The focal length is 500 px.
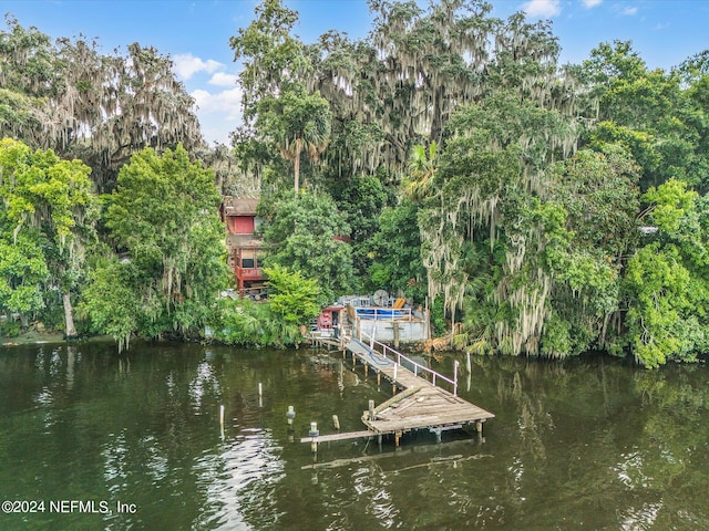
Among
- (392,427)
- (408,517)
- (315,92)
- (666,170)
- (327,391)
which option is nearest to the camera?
(408,517)

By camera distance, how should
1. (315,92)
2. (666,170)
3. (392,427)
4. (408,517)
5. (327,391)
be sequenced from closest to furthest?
(408,517), (392,427), (327,391), (666,170), (315,92)

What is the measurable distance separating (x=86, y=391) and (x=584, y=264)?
25.5 metres

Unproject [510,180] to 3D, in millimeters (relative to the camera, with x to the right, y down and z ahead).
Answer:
(8794, -4788, 28438)

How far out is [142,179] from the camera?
2912cm

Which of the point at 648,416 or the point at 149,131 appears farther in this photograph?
the point at 149,131

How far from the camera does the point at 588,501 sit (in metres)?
15.1

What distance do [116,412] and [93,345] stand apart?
462 inches

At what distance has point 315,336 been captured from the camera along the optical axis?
32.0 meters

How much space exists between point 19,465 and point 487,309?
78.6 ft

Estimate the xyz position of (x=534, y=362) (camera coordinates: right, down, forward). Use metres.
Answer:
(10.35, 5.57, 28.94)

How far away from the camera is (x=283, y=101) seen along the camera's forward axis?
116 ft

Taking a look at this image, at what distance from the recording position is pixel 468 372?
89.7ft

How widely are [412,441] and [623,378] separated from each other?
13.5 m

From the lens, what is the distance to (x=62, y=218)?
29484 mm

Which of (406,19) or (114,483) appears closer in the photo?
(114,483)

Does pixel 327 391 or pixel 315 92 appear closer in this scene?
pixel 327 391

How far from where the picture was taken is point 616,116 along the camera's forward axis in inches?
1309

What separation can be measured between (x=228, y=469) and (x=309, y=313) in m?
15.3

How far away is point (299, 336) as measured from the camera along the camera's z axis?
31.8m

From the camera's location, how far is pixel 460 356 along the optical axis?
30031 mm

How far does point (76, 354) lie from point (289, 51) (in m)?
25.7

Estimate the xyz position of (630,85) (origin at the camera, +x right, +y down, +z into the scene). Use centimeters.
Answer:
(1749, -1139, 3184)
